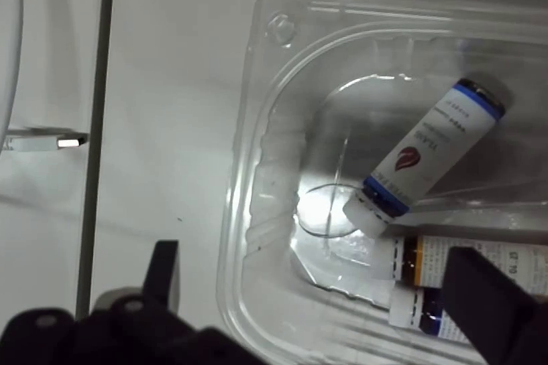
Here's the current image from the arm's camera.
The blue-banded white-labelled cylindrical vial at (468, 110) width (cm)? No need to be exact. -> ~2 centimeters
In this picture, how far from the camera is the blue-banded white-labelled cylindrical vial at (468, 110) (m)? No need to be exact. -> ~0.20 meters
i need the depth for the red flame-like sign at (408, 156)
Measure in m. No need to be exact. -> ~0.22 meters
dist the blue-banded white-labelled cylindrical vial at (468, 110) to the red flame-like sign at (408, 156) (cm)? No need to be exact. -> ~3 centimeters
